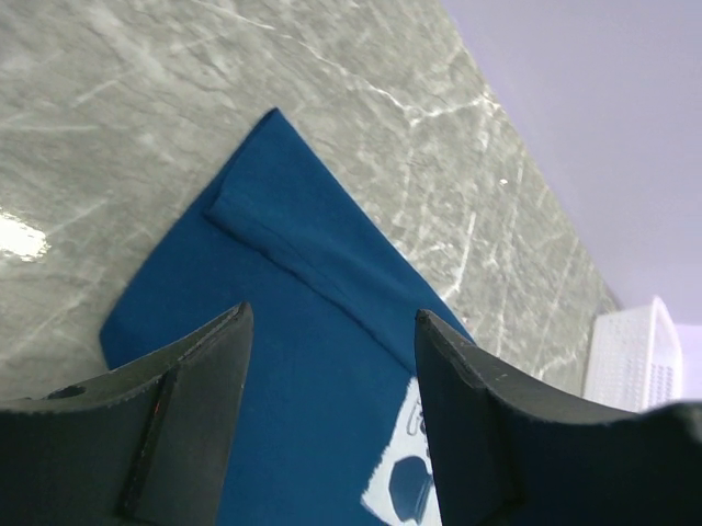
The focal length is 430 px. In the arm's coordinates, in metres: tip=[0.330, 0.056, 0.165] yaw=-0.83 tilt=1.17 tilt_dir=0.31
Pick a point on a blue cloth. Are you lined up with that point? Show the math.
Blue cloth: at (274, 238)
Going straight down, the gripper lands at: (165, 312)
Gap right in the image ≈ 0.072 m
Gap up in the image ≈ 0.053 m
Image right, in the arm's axes = (cos(yaw), sin(yaw)) = (cos(-0.83), sin(-0.83)) = (0.675, -0.738)
Image up, in the arm's axes = (-sin(yaw), cos(yaw)) = (0.738, 0.675)
Move = gap right × image right + gap up × image up = 0.072 × (0.675, -0.738) + 0.053 × (0.738, 0.675) = (0.088, -0.017) m
New position = tip + move = (0.330, 0.056) + (0.088, -0.017) = (0.418, 0.039) m
Length of the move = √(0.088² + (-0.017)²) = 0.090 m
Lined up (within 0.02 m)? 0.090 ≥ 0.02, so no
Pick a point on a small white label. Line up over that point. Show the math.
Small white label: at (400, 492)
Going straight down, the gripper lands at: (165, 312)
Gap right in the image ≈ 0.230 m
Gap up in the image ≈ -0.167 m
Image right, in the arm's axes = (cos(yaw), sin(yaw)) = (cos(-0.83), sin(-0.83)) = (0.675, -0.738)
Image up, in the arm's axes = (-sin(yaw), cos(yaw)) = (0.738, 0.675)
Move = gap right × image right + gap up × image up = 0.230 × (0.675, -0.738) + (-0.167) × (0.738, 0.675) = (0.032, -0.282) m
New position = tip + move = (0.330, 0.056) + (0.032, -0.282) = (0.362, -0.226) m
Length of the move = √(0.032² + (-0.282)²) = 0.284 m
Lined up before the move (within 0.02 m)? 0.284 ≥ 0.02, so no
